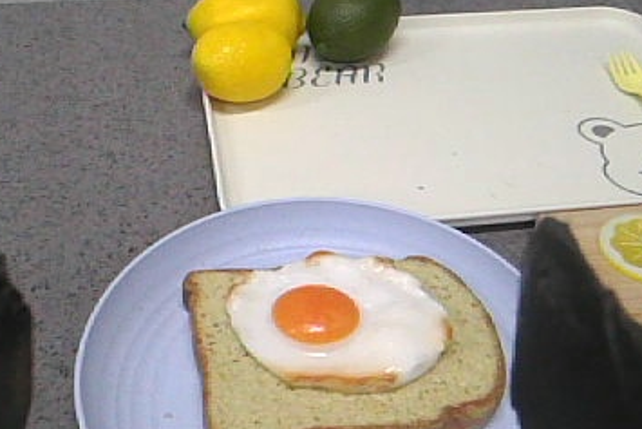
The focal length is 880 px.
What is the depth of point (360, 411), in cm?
38.1
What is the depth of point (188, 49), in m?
0.71
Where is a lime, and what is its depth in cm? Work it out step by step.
Pixel: (353, 15)
Opposite edges: (308, 15), (398, 15)
Size in the image = 398 − 308 = 90 px
Physical size ≈ 6.8 cm
Distance = focal length × physical size / size in the image = 880 × 6.8 / 90 = 66.5 cm
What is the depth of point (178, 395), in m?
0.41
